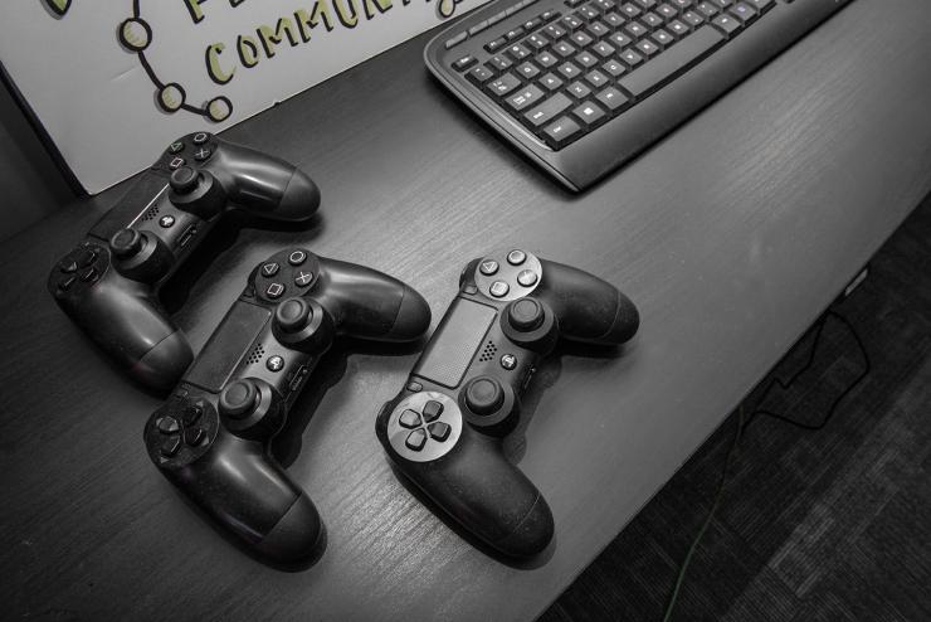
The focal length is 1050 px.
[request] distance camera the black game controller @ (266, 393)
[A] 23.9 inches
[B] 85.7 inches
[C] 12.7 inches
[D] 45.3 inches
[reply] [A]
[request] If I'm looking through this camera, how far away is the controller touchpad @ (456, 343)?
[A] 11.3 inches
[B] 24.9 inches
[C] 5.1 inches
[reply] [B]
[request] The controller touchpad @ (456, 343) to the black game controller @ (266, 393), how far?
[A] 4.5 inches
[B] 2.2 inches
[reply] [A]
